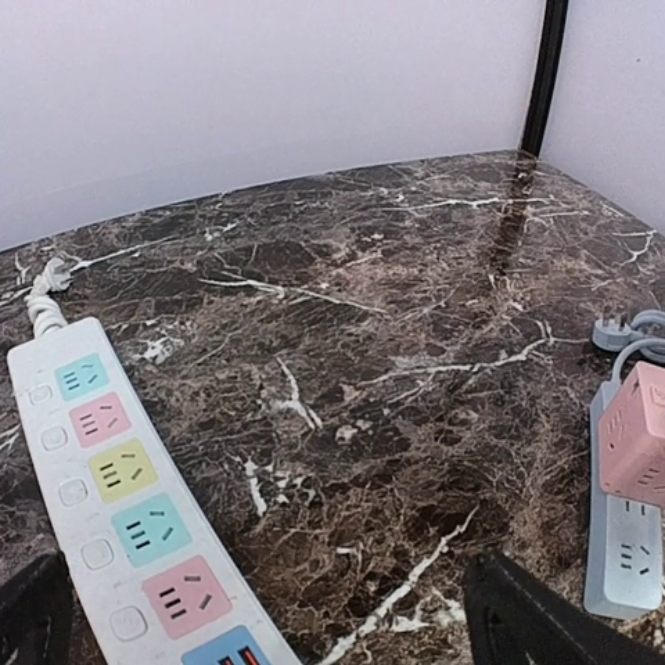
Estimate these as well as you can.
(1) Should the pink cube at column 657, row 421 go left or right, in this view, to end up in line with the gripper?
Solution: left
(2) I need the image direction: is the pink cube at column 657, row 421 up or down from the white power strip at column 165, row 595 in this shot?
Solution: up
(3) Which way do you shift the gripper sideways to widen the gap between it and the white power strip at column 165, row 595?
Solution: right
